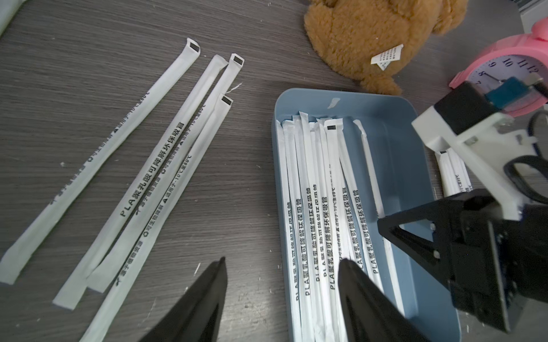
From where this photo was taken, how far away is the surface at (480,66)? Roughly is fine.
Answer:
12 inches
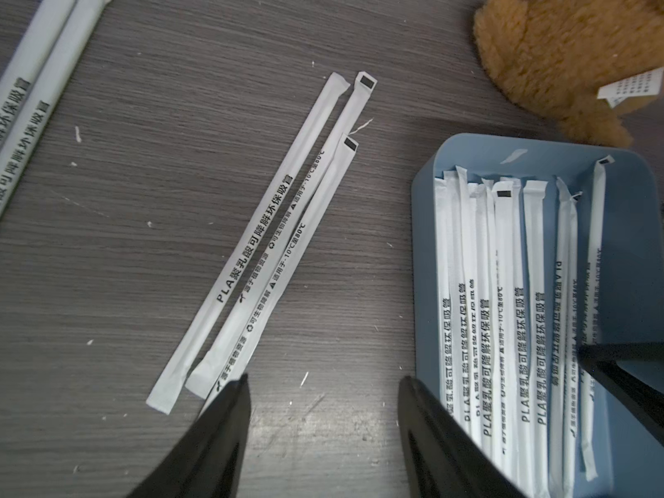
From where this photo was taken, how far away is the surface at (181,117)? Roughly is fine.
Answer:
7 inches
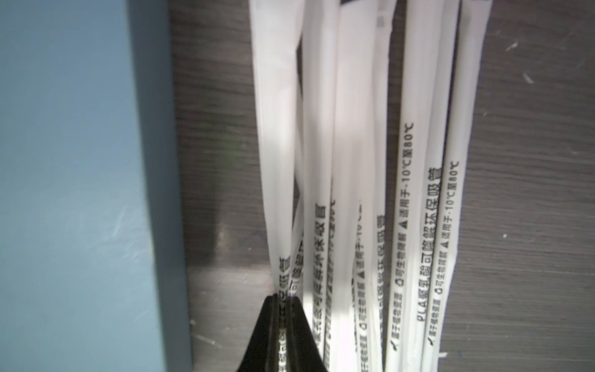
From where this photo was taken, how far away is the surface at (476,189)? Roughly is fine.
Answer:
4 inches
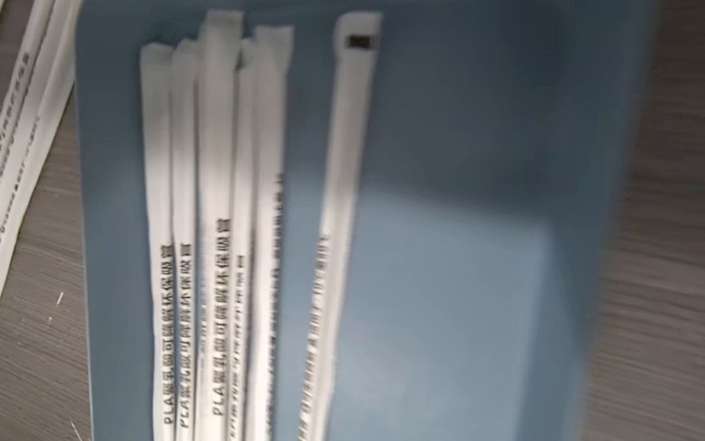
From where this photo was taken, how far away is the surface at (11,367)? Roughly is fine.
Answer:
10 inches
